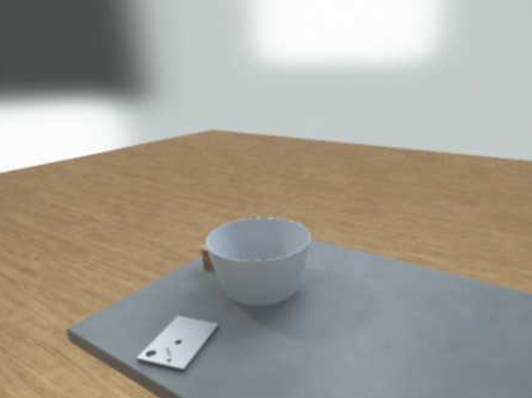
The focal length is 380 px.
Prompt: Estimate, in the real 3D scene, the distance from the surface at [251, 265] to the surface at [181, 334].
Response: 162 millimetres

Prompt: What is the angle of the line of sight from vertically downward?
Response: 71°

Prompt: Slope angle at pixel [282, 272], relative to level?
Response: 78°

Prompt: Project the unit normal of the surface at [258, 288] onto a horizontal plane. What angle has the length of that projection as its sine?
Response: 75°

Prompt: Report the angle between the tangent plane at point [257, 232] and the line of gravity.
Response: 12°

